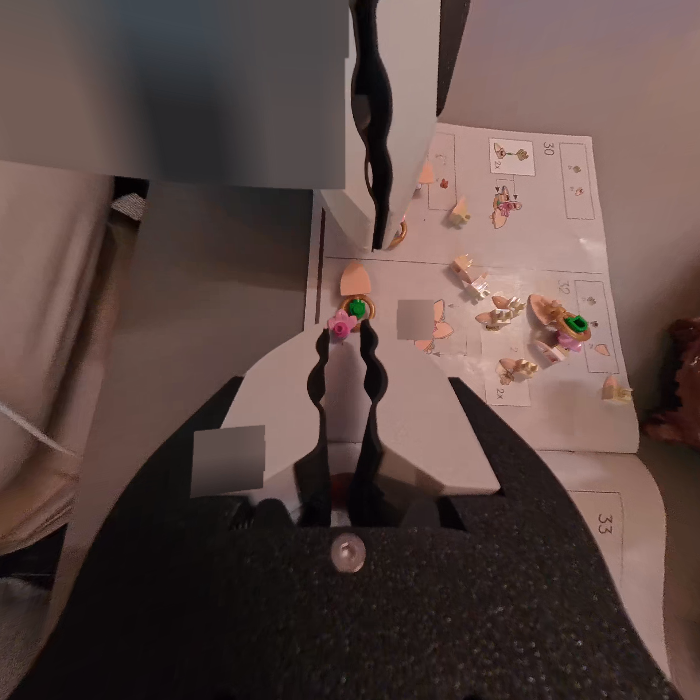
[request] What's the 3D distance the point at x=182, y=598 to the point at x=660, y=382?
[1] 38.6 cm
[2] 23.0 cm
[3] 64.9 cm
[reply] [2]
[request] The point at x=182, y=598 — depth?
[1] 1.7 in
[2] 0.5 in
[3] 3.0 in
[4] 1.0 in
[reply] [1]
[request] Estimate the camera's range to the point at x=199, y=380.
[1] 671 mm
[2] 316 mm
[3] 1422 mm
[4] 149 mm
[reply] [4]
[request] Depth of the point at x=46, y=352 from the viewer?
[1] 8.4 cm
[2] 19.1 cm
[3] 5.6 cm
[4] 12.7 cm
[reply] [4]
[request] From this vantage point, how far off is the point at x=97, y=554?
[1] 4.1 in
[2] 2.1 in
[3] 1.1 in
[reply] [2]
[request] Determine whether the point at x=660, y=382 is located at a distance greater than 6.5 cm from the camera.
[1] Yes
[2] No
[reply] [1]
